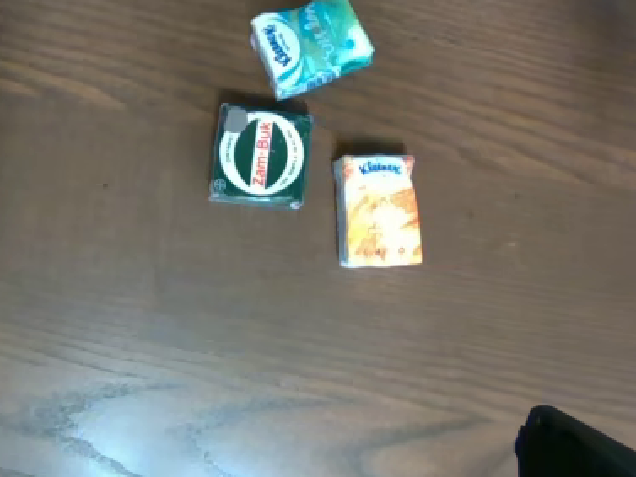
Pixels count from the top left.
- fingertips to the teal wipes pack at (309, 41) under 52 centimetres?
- Yes.
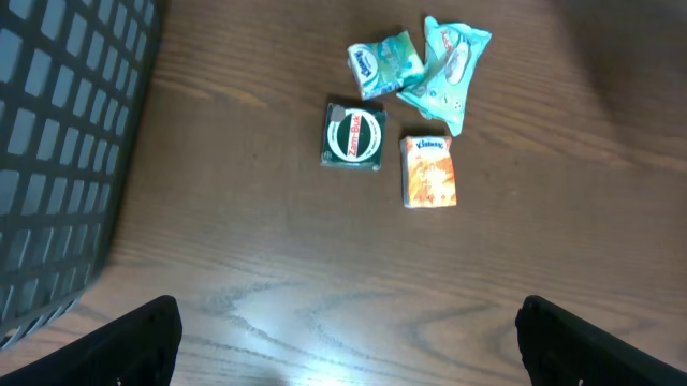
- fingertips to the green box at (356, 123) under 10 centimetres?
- No.
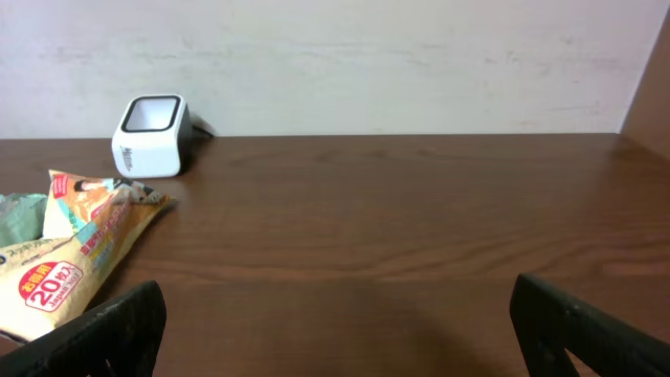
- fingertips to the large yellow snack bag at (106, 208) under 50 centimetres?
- Yes.
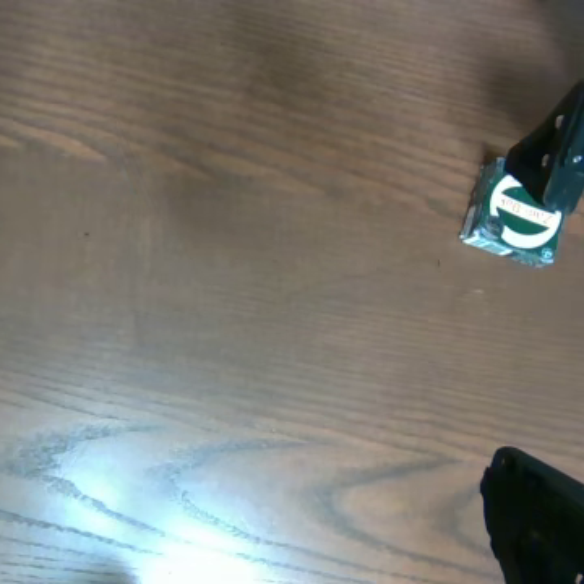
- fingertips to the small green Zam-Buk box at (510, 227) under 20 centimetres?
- No.
